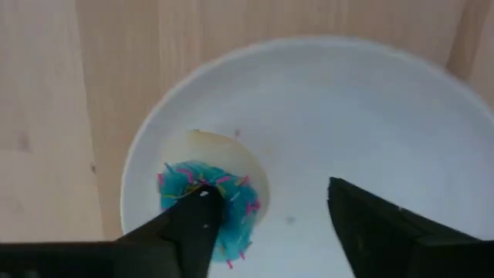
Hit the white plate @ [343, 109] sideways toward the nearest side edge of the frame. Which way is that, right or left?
right
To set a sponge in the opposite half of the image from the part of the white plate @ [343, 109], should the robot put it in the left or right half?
left
